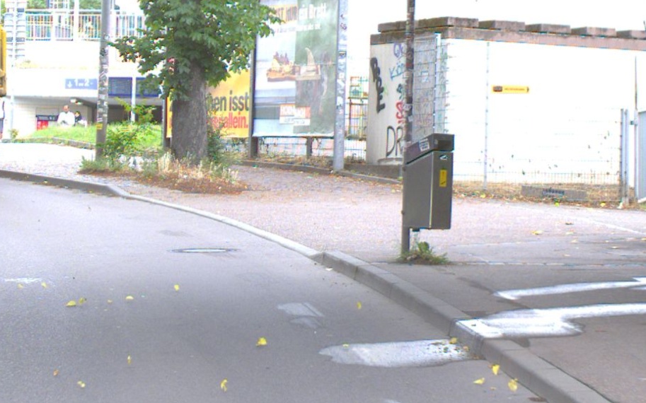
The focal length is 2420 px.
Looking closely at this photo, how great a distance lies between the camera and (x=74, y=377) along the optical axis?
13.8m

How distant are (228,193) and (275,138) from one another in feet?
28.6

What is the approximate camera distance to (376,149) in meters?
49.4

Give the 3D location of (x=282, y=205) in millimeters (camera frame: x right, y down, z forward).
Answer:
(-556, 56, 33649)

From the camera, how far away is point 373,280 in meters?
21.5

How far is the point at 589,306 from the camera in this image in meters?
17.5

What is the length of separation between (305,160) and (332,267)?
20711 millimetres

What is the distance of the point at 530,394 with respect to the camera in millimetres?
13301

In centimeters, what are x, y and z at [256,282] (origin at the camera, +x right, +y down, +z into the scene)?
(-58, 70, 2126)

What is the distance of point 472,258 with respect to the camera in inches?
887

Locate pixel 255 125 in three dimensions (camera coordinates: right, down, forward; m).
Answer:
(-1.28, -1.42, 45.75)

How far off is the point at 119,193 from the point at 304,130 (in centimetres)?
734

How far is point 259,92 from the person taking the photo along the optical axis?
45.6m

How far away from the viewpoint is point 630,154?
134 ft

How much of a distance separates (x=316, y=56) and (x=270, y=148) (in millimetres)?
2860

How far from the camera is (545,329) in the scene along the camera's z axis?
51.7ft
